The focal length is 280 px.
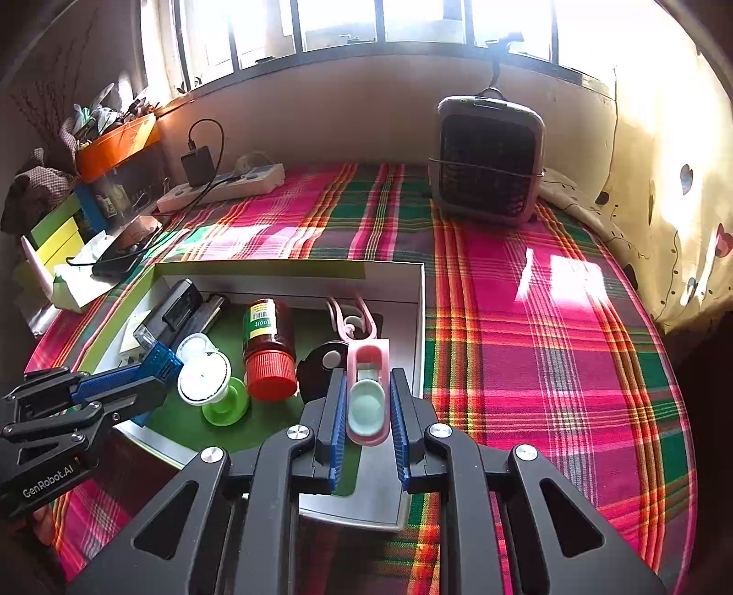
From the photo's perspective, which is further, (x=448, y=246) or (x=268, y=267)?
(x=448, y=246)

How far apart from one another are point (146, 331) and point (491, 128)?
0.332m

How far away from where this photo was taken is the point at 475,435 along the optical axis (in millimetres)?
130

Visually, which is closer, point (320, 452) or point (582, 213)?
point (320, 452)

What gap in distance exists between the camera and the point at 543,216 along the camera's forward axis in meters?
0.292

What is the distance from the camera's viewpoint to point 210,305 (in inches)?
7.83

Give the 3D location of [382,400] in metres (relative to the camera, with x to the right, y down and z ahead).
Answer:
(0.007, 0.036, 0.104)

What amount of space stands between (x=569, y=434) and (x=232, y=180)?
50.5cm

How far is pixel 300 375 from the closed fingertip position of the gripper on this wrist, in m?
0.037

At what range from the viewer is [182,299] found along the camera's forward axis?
0.186 meters

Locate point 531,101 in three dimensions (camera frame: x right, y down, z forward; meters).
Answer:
(0.259, -0.319, 0.291)

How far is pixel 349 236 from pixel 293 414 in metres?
0.181

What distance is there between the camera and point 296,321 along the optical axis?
194 mm

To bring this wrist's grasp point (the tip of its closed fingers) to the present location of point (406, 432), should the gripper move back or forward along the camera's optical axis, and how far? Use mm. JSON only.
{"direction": "back", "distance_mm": 52}

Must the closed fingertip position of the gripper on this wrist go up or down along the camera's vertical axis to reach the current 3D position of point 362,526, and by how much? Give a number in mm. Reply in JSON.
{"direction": "down", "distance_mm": 42}

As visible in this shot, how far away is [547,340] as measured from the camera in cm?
16.7

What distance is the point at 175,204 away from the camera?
399 mm

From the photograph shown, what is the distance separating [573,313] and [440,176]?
0.607ft

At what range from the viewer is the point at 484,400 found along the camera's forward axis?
14.4cm

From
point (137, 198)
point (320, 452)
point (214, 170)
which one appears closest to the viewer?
point (320, 452)

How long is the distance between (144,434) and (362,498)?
0.148 metres

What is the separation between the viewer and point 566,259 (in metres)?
0.229

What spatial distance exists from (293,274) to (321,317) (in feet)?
0.119

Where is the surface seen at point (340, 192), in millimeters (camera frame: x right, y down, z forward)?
(-32, -153, 355)

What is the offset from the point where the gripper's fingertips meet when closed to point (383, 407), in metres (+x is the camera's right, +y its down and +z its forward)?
(0.006, 0.002, -0.026)

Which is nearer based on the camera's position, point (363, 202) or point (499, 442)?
point (499, 442)

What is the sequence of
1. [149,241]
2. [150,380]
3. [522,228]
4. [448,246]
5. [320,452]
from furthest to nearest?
[149,241] → [522,228] → [448,246] → [150,380] → [320,452]
